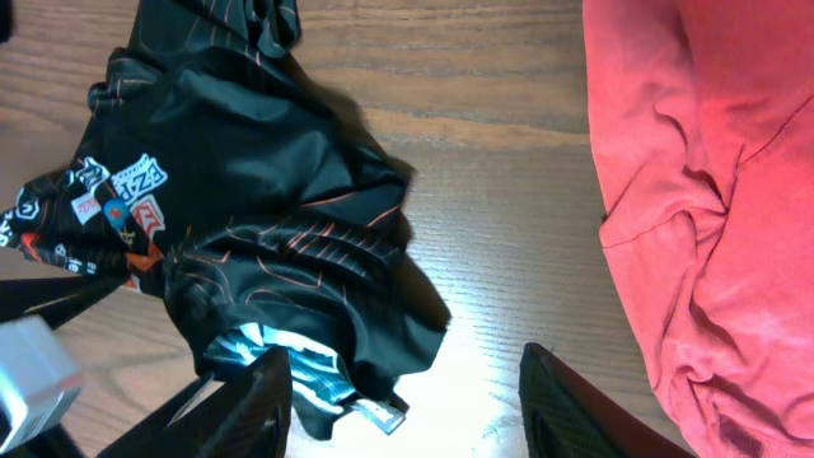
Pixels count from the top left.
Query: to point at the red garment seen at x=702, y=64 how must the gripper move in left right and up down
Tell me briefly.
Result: You'd go 0.160 m right and 0.060 m up.
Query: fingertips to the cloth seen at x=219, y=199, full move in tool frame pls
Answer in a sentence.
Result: It's 0.117 m left, 0.020 m down and 0.170 m forward in the gripper's frame.
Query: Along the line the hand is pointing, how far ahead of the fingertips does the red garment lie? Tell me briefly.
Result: The red garment: 0.165 m.
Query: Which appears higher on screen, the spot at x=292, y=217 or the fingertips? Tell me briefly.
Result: In the camera image, the spot at x=292, y=217 appears higher than the fingertips.
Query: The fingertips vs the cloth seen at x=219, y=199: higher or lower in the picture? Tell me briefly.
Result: The fingertips are lower in the picture.
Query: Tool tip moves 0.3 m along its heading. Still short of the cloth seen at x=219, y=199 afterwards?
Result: No
